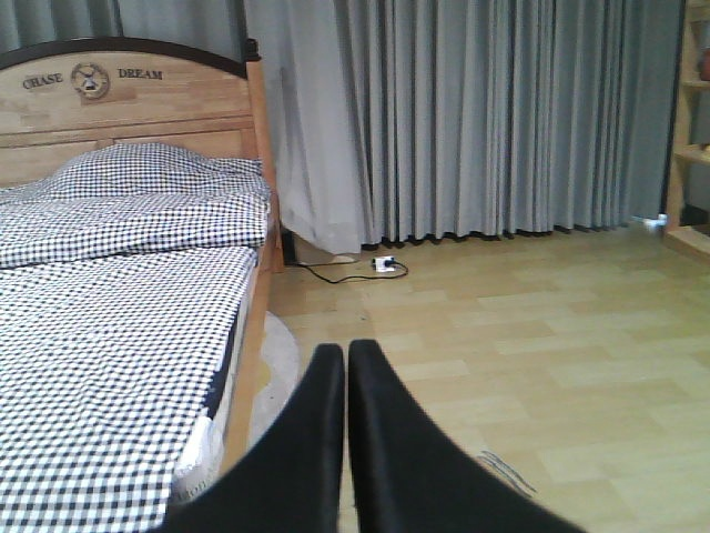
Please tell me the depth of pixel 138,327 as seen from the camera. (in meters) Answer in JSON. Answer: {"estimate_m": 1.086}
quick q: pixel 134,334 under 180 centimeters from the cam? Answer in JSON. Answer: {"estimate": true}
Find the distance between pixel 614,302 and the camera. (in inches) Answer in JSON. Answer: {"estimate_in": 90.2}
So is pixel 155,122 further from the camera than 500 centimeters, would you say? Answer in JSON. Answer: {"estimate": false}
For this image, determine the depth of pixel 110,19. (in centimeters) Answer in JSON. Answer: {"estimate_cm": 255.0}
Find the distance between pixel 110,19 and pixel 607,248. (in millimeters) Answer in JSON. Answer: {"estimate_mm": 2665}
